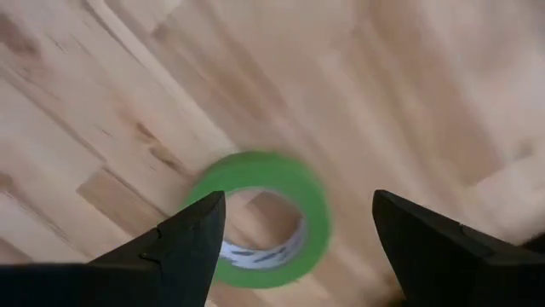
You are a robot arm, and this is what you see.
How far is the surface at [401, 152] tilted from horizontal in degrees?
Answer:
0°
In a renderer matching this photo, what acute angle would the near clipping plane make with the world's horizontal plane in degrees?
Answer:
21°
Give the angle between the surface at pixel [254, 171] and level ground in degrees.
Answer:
20°
